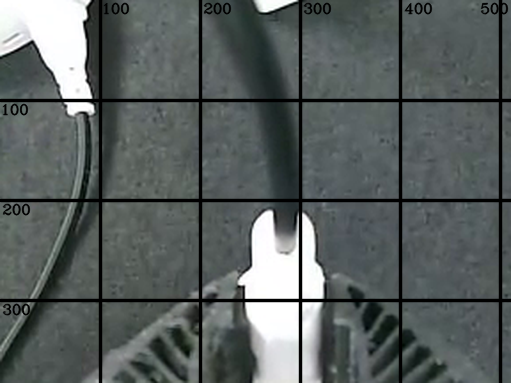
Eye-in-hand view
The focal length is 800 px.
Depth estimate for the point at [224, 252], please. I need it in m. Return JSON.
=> {"result_m": 0.252}
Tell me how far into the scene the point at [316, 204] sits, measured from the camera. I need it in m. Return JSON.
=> {"result_m": 0.248}
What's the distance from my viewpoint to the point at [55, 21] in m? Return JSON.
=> {"result_m": 0.261}
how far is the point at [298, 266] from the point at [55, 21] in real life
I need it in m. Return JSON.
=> {"result_m": 0.164}
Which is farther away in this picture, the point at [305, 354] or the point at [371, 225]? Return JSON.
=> {"result": "point at [371, 225]"}
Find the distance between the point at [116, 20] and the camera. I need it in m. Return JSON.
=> {"result_m": 0.283}
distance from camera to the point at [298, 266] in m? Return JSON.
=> {"result_m": 0.127}
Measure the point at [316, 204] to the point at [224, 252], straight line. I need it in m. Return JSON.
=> {"result_m": 0.032}
